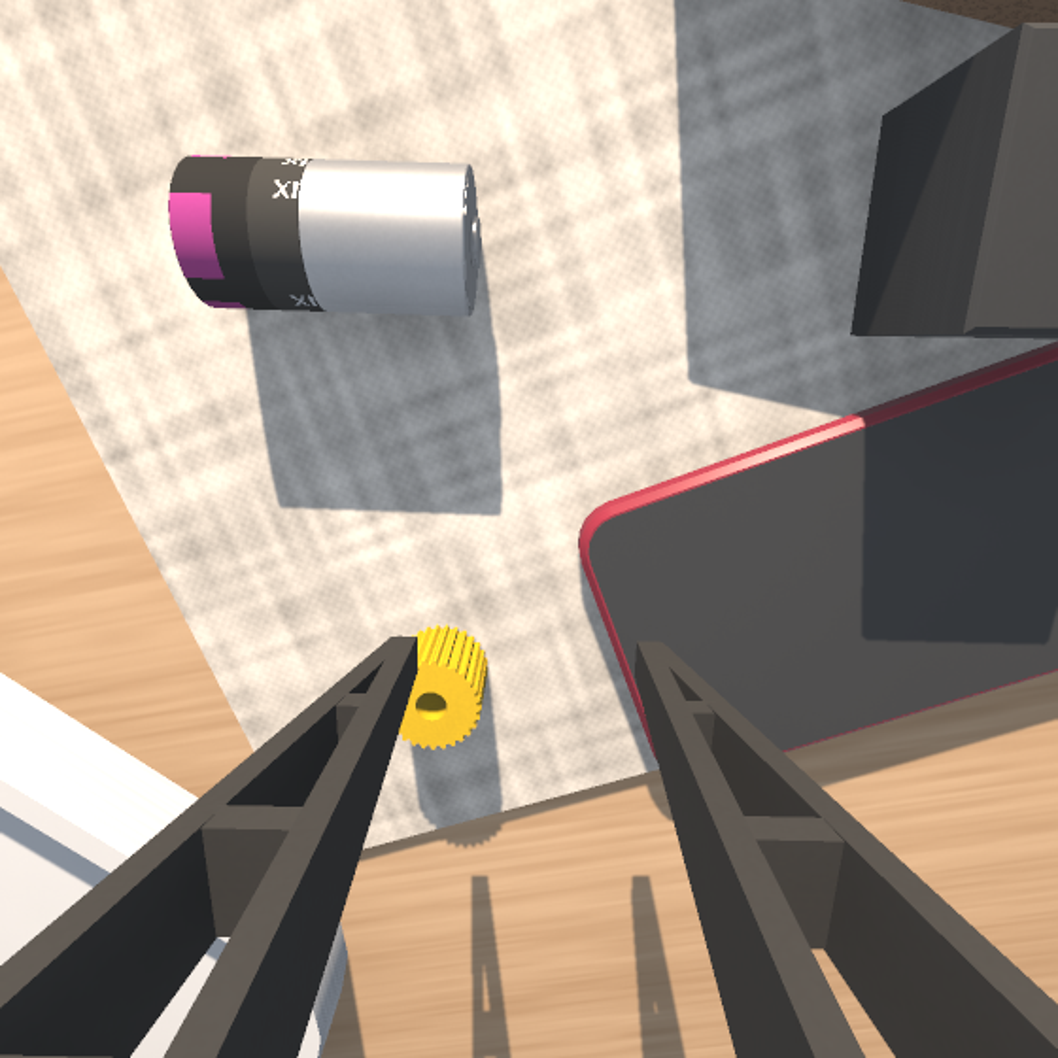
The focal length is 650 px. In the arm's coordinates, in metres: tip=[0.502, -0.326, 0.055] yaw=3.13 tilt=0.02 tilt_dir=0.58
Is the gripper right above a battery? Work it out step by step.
Battery: at (327, 235)
Where the gripper would land: (531, 576)
Offset right in the image: about -0.036 m
Offset up in the image: about 0.071 m
Image right, in the arm's axes = (cos(yaw), sin(yaw)) = (cos(3.13), sin(3.13)) = (-1.000, 0.012)
Image up, in the arm's axes = (-sin(yaw), cos(yaw)) = (-0.012, -1.000)
Move = offset right * image right + offset up * image up = -0.036 * (-1.000, 0.012) + 0.071 * (-0.012, -1.000) = (0.035, -0.071) m
Goal = tip + move = (0.502, -0.326) + (0.035, -0.071) = (0.537, -0.397) m
Distance to move = sqrt(0.035^2 + (-0.071)^2) = 0.079 m
Lined up (within 0.02 m)? 0.079 >= 0.02, so no
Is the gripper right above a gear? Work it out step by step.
Gear: at (450, 677)
Where the gripper would land: (531, 576)
Offset right in the image: about -0.017 m
Offset up in the image: about -0.016 m
Image right, in the arm's axes = (cos(yaw), sin(yaw)) = (cos(3.13), sin(3.13)) = (-1.000, 0.012)
Image up, in the arm's axes = (-sin(yaw), cos(yaw)) = (-0.012, -1.000)
Move = offset right * image right + offset up * image up = -0.017 * (-1.000, 0.012) + (-0.016) * (-0.012, -1.000) = (0.017, 0.016) m
Goal = tip + move = (0.502, -0.326) + (0.017, 0.016) = (0.519, -0.310) m
Distance to move = sqrt(0.017^2 + 0.016^2) = 0.023 m
Lined up (within 0.02 m)? 0.023 >= 0.02, so no
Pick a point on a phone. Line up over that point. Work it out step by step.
Phone: at (853, 560)
Where the gripper would land: (531, 576)
Offset right in the image: about 0.070 m
Offset up in the image: about 0.009 m
Image right, in the arm's axes = (cos(yaw), sin(yaw)) = (cos(3.13), sin(3.13)) = (-1.000, 0.012)
Image up, in the arm's axes = (-sin(yaw), cos(yaw)) = (-0.012, -1.000)
Move = offset right * image right + offset up * image up = 0.070 * (-1.000, 0.012) + 0.009 * (-0.012, -1.000) = (-0.070, -0.008) m
Goal = tip + move = (0.502, -0.326) + (-0.070, -0.008) = (0.432, -0.334) m
Distance to move = sqrt((-0.070)^2 + (-0.008)^2) = 0.070 m
Already lined up (within 0.02 m)? 0.070 >= 0.02, so no
